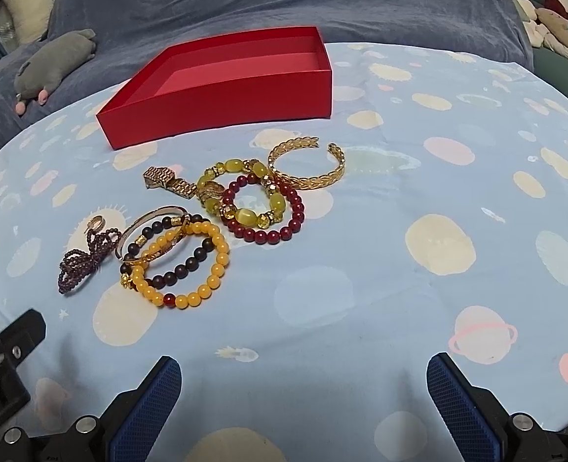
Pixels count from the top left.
Identify whichever of pixel (x=295, y=209) and pixel (x=328, y=66) lies farther from the camera.
Pixel (x=328, y=66) is further away.
Is it the case that pixel (x=88, y=210) is closer to the camera than pixel (x=352, y=371)? (yes/no)
no
Need the closer of pixel (x=483, y=435) and pixel (x=264, y=149) to the camera.
Pixel (x=483, y=435) is the nearer one.
What's the distance to pixel (x=424, y=342) from the camera position?
The camera is 136 millimeters from pixel (x=424, y=342).
